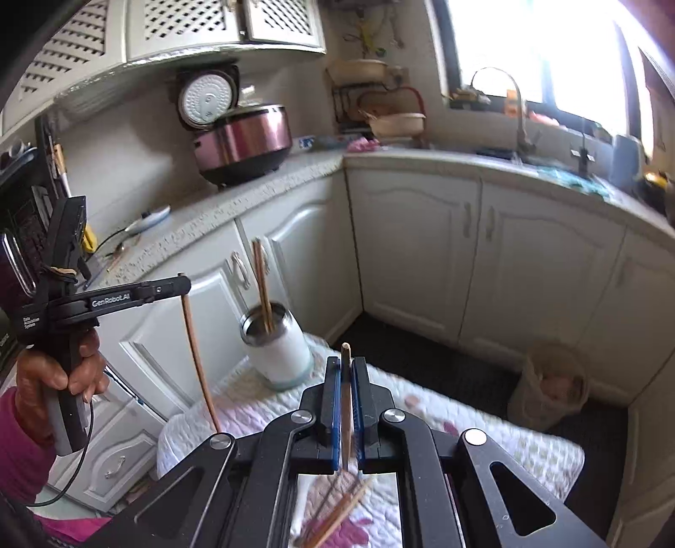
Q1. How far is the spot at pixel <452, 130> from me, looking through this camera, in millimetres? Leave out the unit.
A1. 937

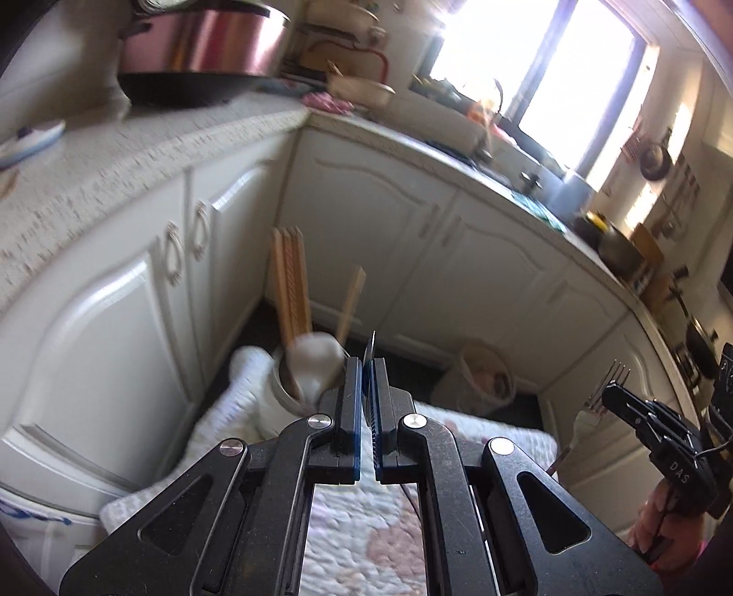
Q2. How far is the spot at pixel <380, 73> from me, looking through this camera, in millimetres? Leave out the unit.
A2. 907

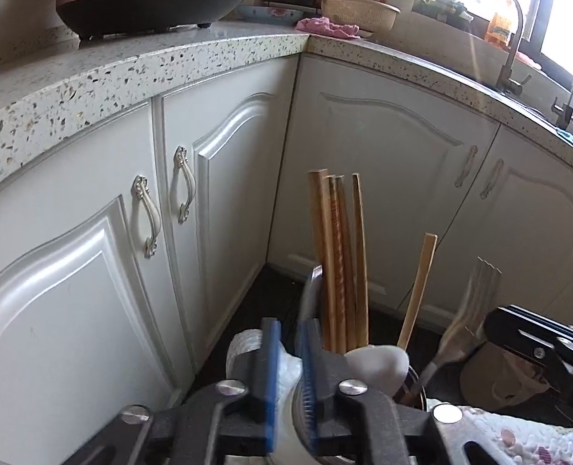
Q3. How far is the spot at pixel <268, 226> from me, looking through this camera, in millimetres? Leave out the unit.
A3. 898

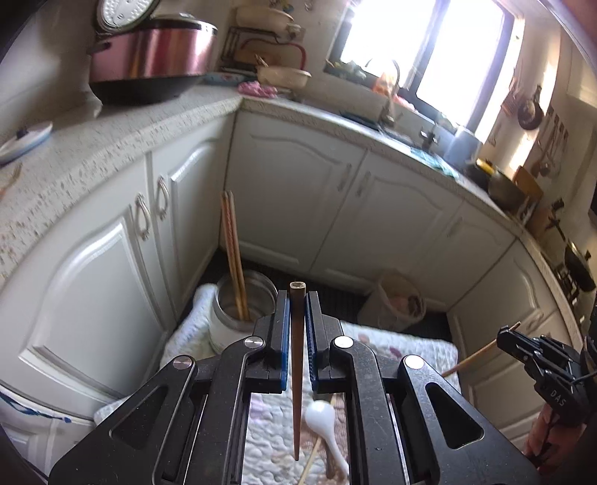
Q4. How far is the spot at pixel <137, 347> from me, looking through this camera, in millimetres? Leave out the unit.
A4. 443

